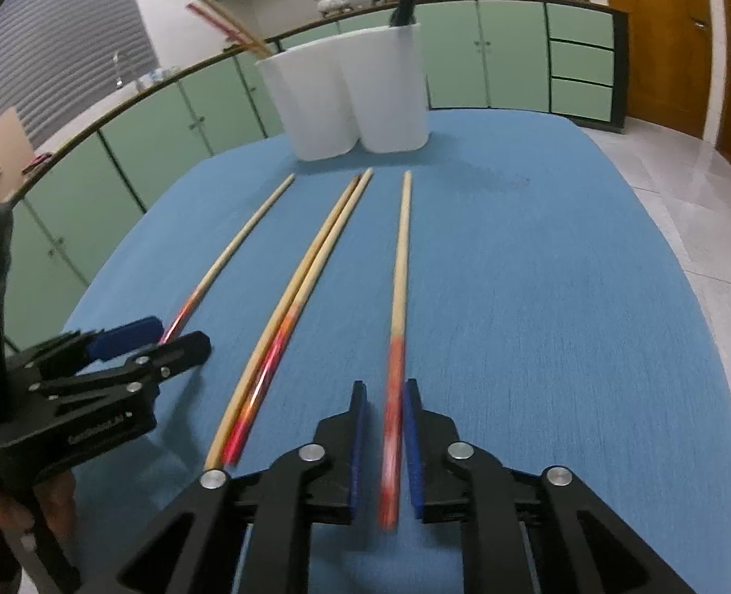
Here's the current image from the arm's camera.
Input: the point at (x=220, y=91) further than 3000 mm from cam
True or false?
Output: False
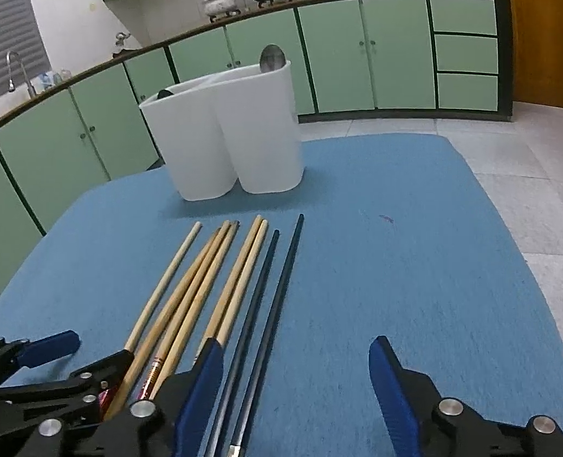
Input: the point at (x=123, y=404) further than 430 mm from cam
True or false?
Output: False
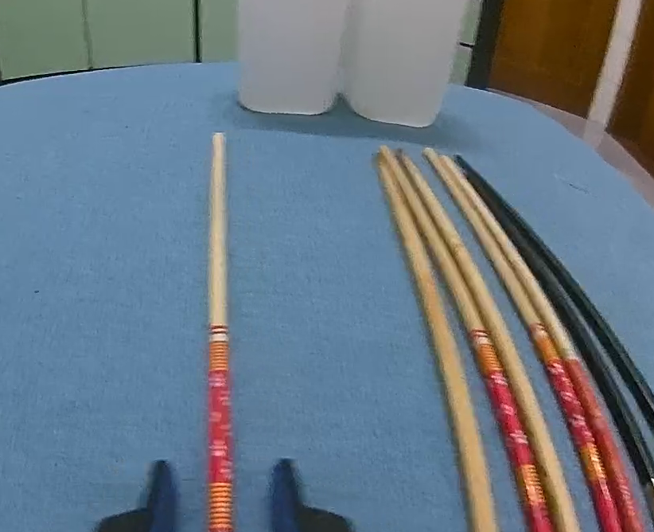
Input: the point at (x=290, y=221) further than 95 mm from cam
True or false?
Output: True
